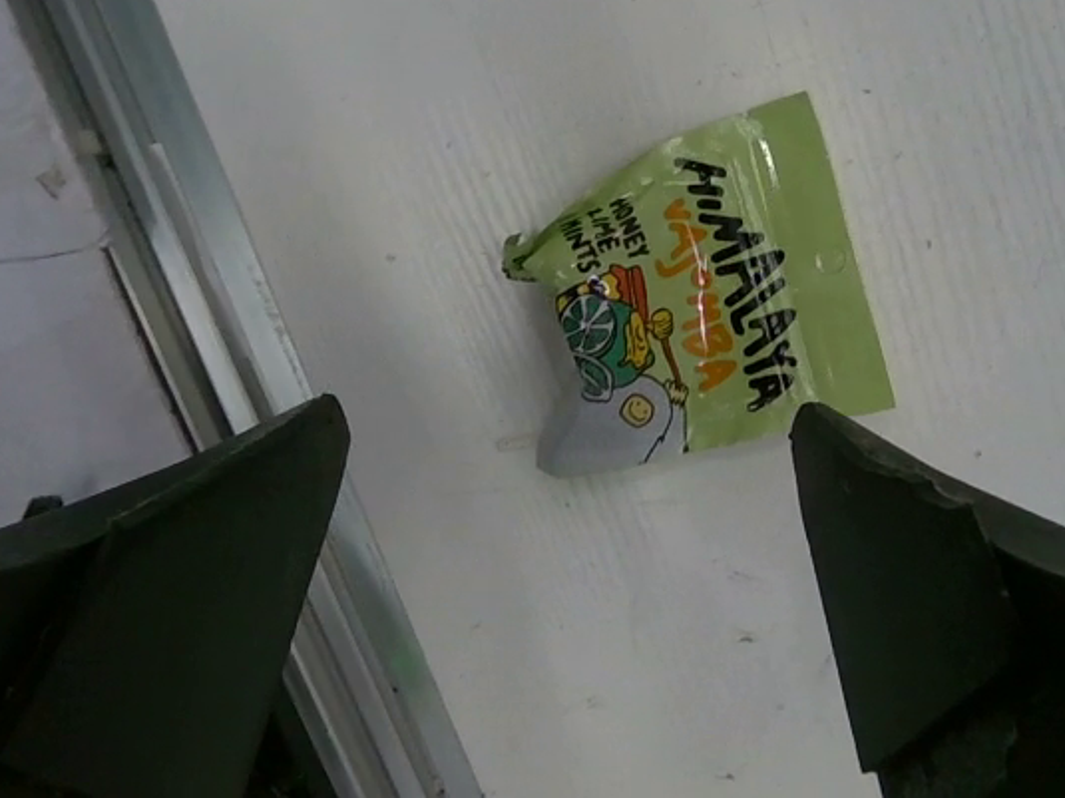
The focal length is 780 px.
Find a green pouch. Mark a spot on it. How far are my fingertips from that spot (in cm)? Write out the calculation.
Where the fingertips would meet: pixel (566, 419), depth ≈ 14.9 cm
Green pouch: pixel (703, 279), depth ≈ 21.7 cm
Forward = object depth − fingertip depth = 21.7 − 14.9 = 6.8 cm
Right of the fingertips ≈ 3.5 cm
Down from the fingertips ≈ -3.1 cm
Total distance = √(forward² + right² + down²) = √(6.8² + 3.5² + (-3.1)²) = 8.3 cm
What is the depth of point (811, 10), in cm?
20.7
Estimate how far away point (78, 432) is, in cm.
25.9
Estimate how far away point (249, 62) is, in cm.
23.0
